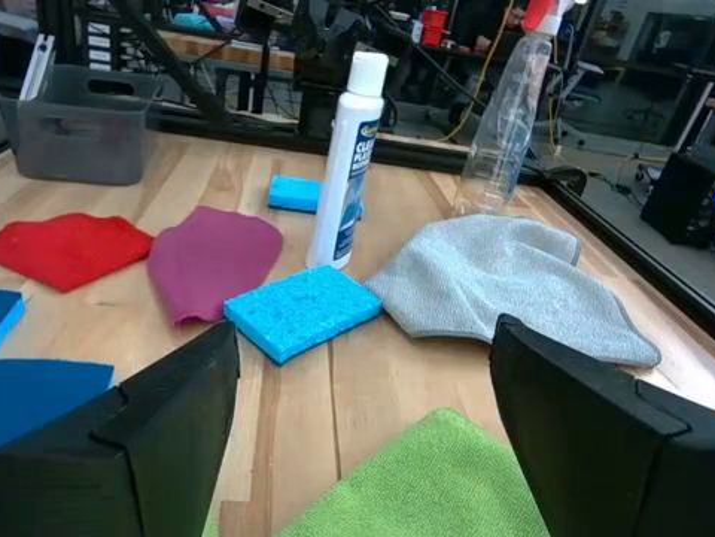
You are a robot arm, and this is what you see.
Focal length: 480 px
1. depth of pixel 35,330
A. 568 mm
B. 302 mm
B. 302 mm
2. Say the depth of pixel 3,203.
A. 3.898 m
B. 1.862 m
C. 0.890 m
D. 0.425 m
D. 0.425 m
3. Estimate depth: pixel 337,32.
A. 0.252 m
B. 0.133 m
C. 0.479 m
C. 0.479 m
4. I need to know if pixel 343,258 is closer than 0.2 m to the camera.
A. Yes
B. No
B. No
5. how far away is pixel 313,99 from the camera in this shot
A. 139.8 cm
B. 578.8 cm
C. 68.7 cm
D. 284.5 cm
C. 68.7 cm
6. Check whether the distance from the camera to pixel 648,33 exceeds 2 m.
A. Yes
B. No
A. Yes
